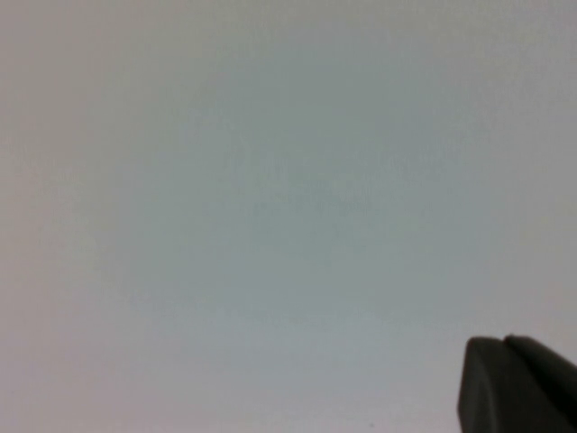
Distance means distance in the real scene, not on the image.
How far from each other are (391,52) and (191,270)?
24.4 centimetres

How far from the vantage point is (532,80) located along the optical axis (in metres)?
0.42

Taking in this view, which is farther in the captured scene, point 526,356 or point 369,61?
point 369,61

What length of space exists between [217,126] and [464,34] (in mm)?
204

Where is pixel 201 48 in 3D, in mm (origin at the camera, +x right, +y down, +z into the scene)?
(-63, -139, 435)

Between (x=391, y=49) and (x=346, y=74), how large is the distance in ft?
0.13

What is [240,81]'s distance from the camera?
1.436 ft

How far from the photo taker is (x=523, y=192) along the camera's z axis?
17.29 inches

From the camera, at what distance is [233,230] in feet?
1.52

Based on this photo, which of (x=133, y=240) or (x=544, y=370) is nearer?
(x=544, y=370)

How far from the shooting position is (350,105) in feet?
1.43

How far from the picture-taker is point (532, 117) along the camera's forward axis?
42.7cm

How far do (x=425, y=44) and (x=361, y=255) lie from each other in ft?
0.57

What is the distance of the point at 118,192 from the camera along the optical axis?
46.6cm

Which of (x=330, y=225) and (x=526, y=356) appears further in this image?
(x=330, y=225)

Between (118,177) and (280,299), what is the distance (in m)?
0.17

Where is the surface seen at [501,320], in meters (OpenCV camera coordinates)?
(0.185, 0.083, 0.462)

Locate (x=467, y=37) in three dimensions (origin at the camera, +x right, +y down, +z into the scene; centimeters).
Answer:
(14.1, -14.1, 41.8)

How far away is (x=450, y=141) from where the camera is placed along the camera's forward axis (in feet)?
1.43

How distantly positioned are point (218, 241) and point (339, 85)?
0.16 m

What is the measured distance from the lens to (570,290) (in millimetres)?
453
